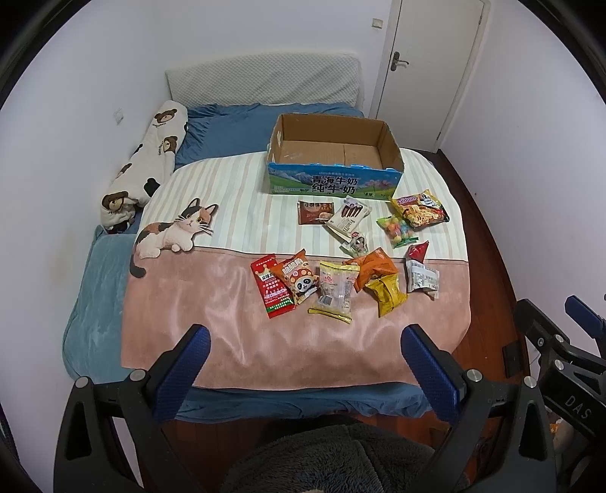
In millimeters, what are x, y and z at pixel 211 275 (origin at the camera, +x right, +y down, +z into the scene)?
(-208, 42, 491)

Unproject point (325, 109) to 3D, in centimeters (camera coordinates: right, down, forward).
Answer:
(15.7, -108.7, 146.4)

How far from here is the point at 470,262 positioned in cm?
145.3

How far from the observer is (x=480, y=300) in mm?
1314

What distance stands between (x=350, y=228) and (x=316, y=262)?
122 millimetres

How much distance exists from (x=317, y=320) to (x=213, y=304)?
8.88 inches

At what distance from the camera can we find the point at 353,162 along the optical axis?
655 mm

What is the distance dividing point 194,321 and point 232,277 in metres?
0.130

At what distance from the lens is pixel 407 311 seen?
1.609ft

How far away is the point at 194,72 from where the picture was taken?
3.910 ft

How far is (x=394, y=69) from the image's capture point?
52.32 inches

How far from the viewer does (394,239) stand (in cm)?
54.5

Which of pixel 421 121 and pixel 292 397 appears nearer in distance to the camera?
pixel 292 397

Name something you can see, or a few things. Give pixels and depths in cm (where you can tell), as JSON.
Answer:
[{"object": "bed", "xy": [106, 265], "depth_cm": 71.3}, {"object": "yellow bag", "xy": [386, 294], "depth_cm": 48.6}, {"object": "red packet", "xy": [272, 286], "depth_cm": 49.5}, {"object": "clear yellow-edged bag", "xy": [335, 291]}, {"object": "grey fuzzy garment", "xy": [330, 459]}, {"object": "noodle pack", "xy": [419, 210], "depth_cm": 56.5}]

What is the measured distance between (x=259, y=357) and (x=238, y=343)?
5.4 centimetres

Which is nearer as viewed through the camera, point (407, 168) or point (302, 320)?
point (302, 320)

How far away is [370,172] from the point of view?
505mm

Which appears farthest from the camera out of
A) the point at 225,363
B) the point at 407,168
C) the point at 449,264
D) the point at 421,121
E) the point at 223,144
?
the point at 421,121
